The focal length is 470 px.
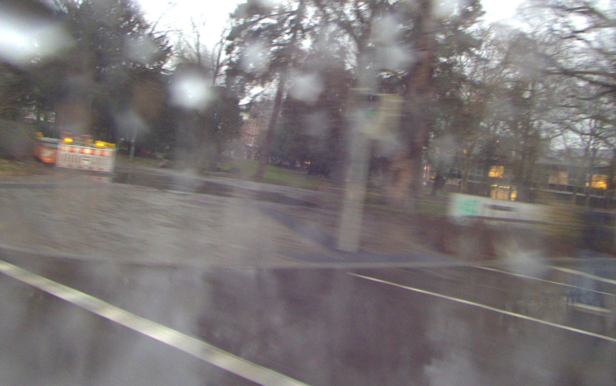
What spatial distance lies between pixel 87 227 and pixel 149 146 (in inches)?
1881

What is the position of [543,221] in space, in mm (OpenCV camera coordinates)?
(7193, 831, 14230)

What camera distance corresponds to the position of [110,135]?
1836 inches

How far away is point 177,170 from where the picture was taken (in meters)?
36.6

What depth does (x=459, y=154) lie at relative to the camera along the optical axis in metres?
60.3

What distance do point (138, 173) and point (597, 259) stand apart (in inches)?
722

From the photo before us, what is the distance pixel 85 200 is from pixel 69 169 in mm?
8673

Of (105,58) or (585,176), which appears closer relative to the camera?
(105,58)

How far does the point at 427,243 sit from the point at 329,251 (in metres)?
3.86

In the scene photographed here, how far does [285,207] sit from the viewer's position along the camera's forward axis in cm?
1681

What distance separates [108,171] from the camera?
20481 millimetres

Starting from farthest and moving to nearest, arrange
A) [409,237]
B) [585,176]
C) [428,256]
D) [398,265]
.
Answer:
[585,176], [409,237], [428,256], [398,265]

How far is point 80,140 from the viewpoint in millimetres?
20280

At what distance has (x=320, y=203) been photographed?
21.7 meters

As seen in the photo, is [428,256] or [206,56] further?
[206,56]

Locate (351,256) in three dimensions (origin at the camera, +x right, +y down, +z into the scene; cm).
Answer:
(85, 117, 903)

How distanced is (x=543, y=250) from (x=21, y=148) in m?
17.3

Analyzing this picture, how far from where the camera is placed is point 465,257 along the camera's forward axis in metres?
10.4

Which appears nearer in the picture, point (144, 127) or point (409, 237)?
point (409, 237)

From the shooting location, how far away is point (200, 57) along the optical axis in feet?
108

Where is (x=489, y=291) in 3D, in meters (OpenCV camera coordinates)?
(5.36, 2.77, 13.85)

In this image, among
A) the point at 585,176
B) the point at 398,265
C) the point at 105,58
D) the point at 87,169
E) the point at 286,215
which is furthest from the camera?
the point at 585,176

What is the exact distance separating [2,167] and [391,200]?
1666cm
